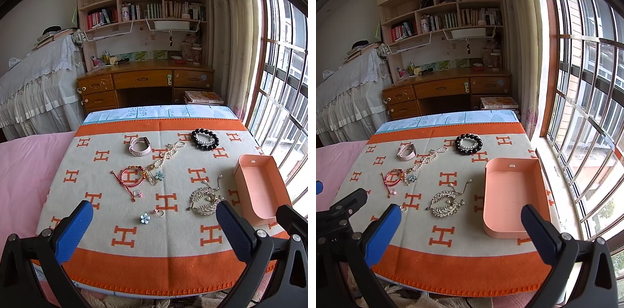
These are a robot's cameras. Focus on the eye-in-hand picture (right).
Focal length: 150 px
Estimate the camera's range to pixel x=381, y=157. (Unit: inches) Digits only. 17.8
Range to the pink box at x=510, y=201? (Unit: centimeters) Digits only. 29.8
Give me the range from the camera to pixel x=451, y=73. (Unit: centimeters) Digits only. 119.9
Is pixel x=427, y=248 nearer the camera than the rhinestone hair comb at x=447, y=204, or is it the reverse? pixel x=427, y=248
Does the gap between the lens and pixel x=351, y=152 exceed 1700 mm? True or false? False.
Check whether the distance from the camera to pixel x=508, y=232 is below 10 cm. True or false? False.
